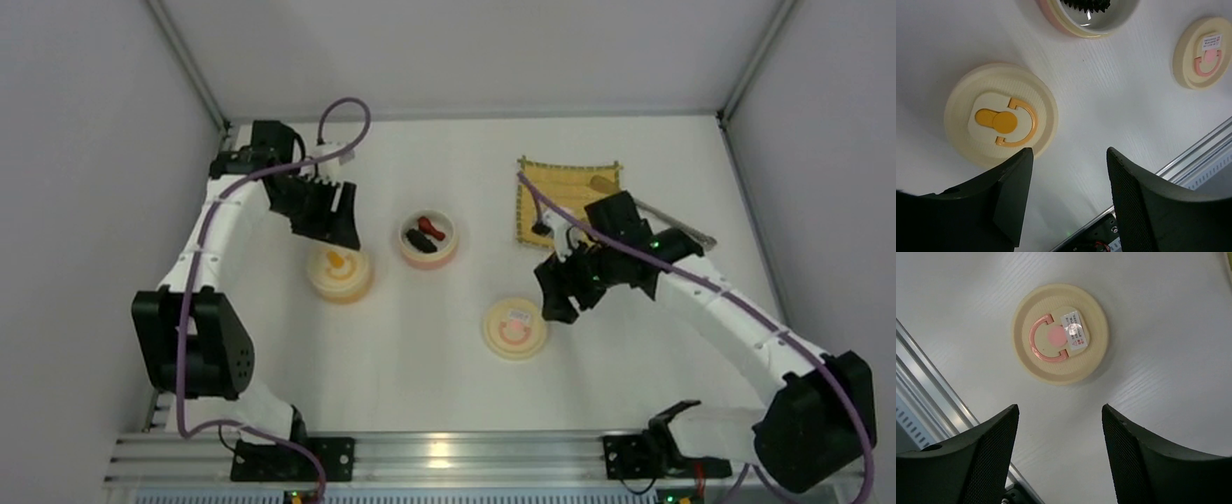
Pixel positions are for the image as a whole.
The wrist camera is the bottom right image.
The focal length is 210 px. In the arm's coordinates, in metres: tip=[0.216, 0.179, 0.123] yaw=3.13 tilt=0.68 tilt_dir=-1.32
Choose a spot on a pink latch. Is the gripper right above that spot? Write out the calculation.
Pink latch: pixel (1033, 336)
Spot straight below the gripper: (1076, 379)
Offset right in the picture ≈ -0.053 m
Offset up in the picture ≈ 0.049 m
Picture right, in the arm's axes = (cos(yaw), sin(yaw)) = (cos(3.13), sin(3.13)) = (-1.000, 0.012)
Picture up, in the arm's axes = (-sin(yaw), cos(yaw)) = (-0.012, -1.000)
Move = offset right × picture right + offset up × picture up = -0.053 × (-1.000, 0.012) + 0.049 × (-0.012, -1.000) = (0.052, -0.050) m
Goal = tip + move = (0.216, 0.179) + (0.052, -0.050) = (0.268, 0.129) m
Length of the move = √(0.052² + (-0.050)²) = 0.072 m
Lined up (within 0.02 m)? 0.072 ≥ 0.02, so no
